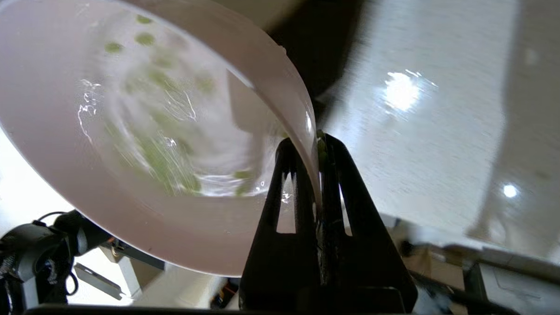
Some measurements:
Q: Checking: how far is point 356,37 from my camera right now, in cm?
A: Roughly 29.6 cm from the viewpoint.
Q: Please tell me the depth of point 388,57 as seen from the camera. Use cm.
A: Its depth is about 29.6 cm.
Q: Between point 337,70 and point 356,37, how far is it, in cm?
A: 3.8 cm or so.
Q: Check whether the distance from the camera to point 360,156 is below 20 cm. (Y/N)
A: N
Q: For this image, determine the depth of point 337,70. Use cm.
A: The camera is 31.8 cm from point 337,70.
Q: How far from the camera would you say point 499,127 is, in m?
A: That's 0.292 m.
